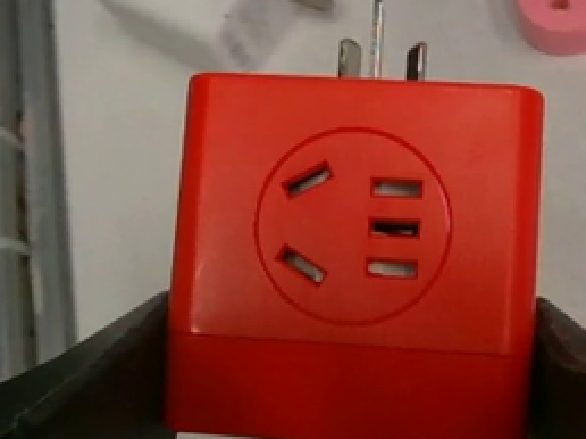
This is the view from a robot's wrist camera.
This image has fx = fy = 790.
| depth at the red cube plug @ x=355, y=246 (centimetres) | 12.1 |
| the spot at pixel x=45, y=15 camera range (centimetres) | 32.8 |
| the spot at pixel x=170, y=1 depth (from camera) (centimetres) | 26.9 |
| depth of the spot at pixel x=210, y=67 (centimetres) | 28.1 |
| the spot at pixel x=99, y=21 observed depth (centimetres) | 31.7 |
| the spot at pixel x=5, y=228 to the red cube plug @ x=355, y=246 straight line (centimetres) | 21.1 |
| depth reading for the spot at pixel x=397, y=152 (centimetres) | 12.2 |
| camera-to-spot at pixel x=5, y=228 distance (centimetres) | 29.9 |
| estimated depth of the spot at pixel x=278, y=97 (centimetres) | 12.6 |
